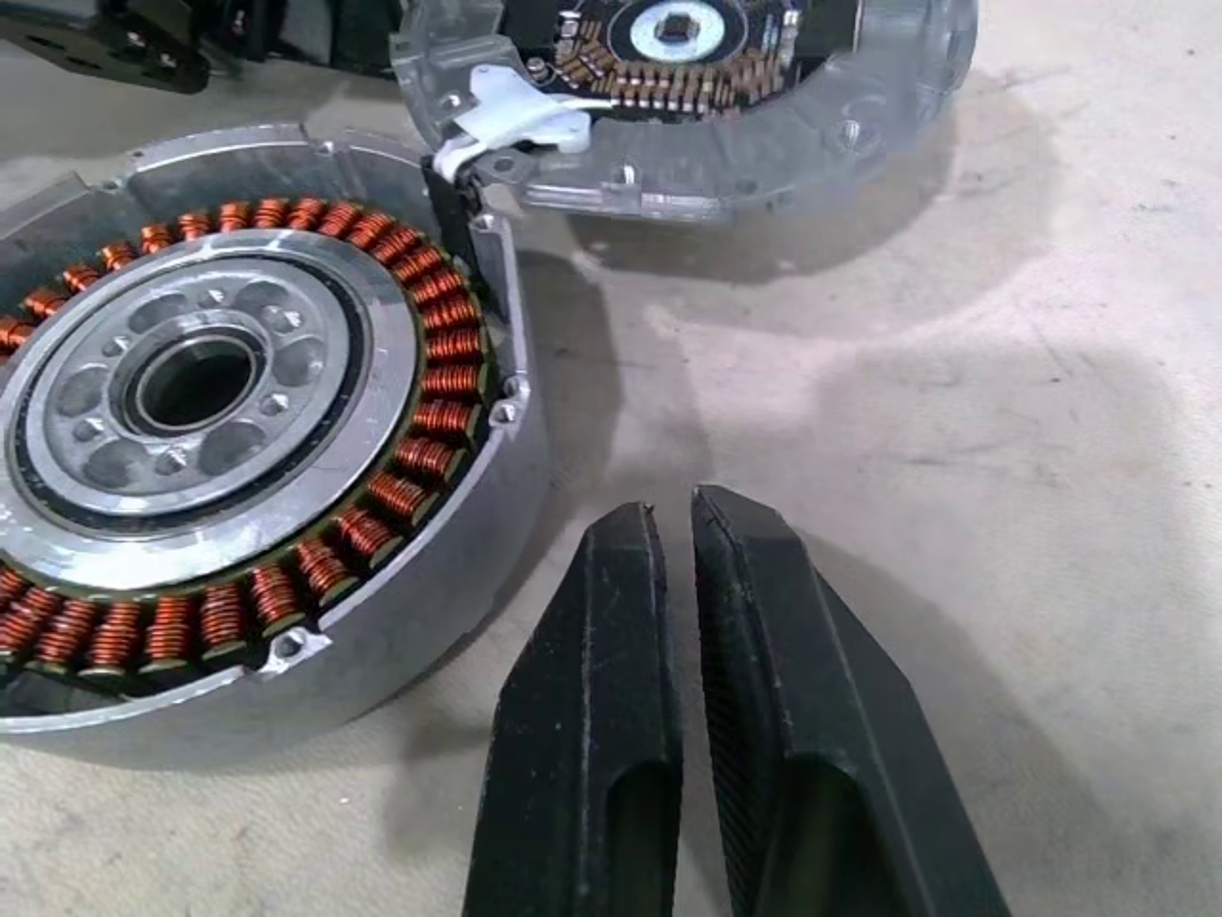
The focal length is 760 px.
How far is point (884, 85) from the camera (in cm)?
10.9
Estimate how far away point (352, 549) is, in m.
0.087
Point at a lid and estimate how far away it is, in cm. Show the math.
Position in the image: (663, 109)
Opposite edges: (411, 110), (938, 110)
Size in pixels = 938 - 411 = 527 px
True size ≈ 7.8 cm
Distance = focal length * true size / size in pixels = 760 * 7.8 / 527 = 11.2 cm
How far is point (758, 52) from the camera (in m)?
0.117
